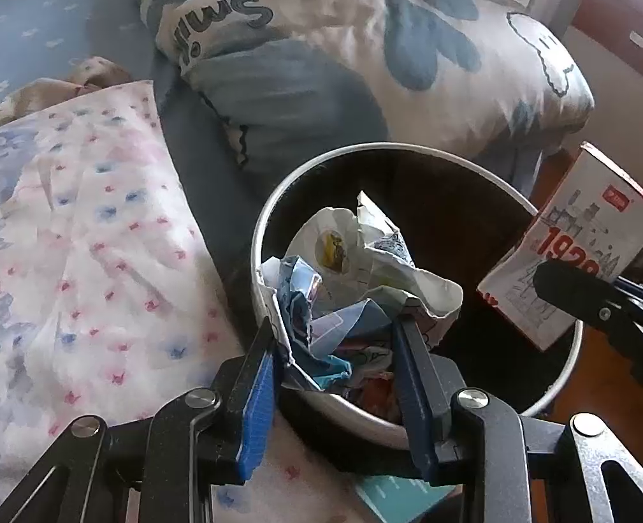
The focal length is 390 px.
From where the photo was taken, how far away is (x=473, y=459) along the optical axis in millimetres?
64

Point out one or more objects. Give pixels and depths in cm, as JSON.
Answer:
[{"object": "carton", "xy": [584, 248], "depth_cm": 13.4}, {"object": "floral blanket", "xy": [36, 267], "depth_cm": 18.8}, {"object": "trash bin", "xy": [265, 216], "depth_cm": 21.1}]

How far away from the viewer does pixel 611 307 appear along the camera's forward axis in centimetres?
11.6

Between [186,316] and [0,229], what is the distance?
0.503 ft

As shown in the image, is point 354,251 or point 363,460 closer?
point 354,251

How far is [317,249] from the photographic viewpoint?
0.402 feet

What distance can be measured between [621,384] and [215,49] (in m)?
1.314

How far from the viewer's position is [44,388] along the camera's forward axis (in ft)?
0.495

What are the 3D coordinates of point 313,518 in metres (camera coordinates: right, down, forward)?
(-0.004, 0.109, 0.141)

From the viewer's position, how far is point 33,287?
0.181 meters

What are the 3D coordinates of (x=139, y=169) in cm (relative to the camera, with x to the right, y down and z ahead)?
(-12.7, -6.2, 24.9)

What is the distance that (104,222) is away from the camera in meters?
0.216

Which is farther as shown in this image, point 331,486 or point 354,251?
point 331,486

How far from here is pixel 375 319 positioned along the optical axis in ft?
0.376

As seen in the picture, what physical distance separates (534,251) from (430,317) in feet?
0.220

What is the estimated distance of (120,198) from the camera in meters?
0.229

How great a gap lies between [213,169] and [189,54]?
0.124m

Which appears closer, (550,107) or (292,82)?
(292,82)
